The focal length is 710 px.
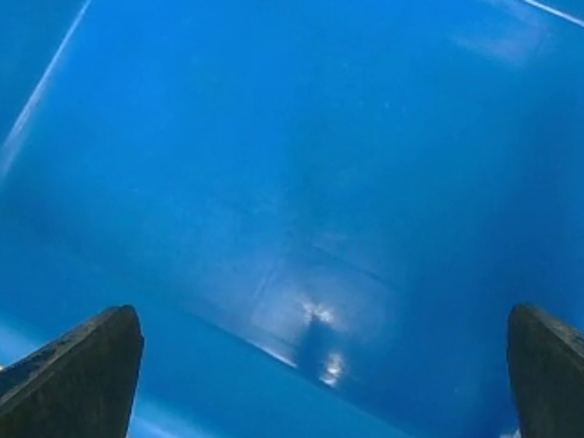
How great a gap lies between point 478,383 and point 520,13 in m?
0.20

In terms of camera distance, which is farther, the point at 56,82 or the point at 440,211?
the point at 56,82

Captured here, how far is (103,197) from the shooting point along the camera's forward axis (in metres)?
0.38

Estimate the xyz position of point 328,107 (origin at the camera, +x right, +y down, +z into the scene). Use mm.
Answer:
(20, -60, 379)

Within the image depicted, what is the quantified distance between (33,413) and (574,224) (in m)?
0.32

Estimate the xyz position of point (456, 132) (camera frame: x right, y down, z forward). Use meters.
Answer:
(0.088, -0.046, 0.370)

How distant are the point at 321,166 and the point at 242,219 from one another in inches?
1.98

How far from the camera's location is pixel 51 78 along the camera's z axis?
0.40m

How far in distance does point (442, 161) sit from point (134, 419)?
208mm

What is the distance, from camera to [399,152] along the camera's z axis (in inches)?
14.61

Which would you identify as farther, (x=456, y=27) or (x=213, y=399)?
(x=456, y=27)

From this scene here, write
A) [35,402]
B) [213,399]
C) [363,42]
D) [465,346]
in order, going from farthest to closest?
1. [363,42]
2. [465,346]
3. [213,399]
4. [35,402]

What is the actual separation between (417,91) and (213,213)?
12.7cm

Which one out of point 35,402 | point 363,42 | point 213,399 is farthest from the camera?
point 363,42

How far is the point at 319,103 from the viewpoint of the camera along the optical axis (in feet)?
1.25

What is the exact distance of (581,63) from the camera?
0.37 m

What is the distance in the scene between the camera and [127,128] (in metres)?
0.39

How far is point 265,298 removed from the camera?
1.202 feet

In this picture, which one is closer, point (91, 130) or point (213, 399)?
point (213, 399)

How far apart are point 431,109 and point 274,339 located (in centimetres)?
14.7

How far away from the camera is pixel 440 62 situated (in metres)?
0.38

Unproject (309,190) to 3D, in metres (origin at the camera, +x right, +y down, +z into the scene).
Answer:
(0.009, -0.015, 0.373)

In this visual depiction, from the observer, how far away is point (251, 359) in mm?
361
